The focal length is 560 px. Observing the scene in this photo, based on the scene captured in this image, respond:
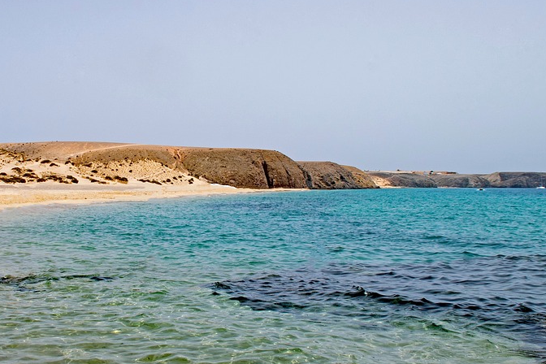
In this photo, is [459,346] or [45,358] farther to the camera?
[459,346]

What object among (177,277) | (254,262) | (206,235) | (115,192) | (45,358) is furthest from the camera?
(115,192)

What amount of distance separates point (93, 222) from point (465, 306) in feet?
74.9

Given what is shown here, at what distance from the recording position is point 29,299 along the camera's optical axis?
1085cm

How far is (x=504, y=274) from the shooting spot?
54.3ft

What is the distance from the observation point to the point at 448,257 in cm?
1992

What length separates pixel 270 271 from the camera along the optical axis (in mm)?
16113

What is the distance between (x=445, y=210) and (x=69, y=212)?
3424 centimetres

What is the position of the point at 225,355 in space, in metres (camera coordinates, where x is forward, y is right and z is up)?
(7.94, -0.69, -2.49)

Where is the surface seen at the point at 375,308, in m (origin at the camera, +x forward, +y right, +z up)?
(11.68, 2.02, -2.56)

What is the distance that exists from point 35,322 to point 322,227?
2448 centimetres

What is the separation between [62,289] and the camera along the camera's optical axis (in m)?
12.0

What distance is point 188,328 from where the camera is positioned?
931cm

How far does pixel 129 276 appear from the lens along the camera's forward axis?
46.0 ft

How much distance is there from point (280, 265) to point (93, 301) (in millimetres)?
7498

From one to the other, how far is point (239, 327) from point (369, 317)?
2726mm

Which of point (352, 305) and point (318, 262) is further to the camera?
point (318, 262)

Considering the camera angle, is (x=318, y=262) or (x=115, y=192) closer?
(x=318, y=262)

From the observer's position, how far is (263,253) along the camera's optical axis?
1996cm

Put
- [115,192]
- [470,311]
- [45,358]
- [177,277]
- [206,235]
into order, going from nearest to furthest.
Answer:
1. [45,358]
2. [470,311]
3. [177,277]
4. [206,235]
5. [115,192]

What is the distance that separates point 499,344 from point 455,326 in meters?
1.20

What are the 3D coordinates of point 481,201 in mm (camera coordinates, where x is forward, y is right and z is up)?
(83257, 28429, -2797)

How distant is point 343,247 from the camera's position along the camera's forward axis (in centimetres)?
2260
